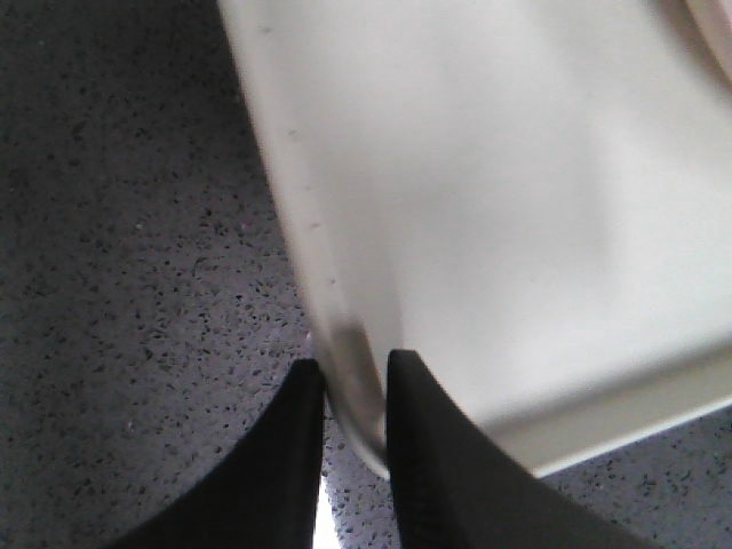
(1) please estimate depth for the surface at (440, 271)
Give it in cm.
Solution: 15 centimetres
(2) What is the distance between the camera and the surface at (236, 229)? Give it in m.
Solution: 0.21 metres
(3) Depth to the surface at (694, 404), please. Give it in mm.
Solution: 150 millimetres
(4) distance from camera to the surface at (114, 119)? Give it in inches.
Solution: 8 inches
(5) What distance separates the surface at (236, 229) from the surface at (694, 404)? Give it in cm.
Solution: 15 centimetres
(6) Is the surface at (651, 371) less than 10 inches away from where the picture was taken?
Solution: yes
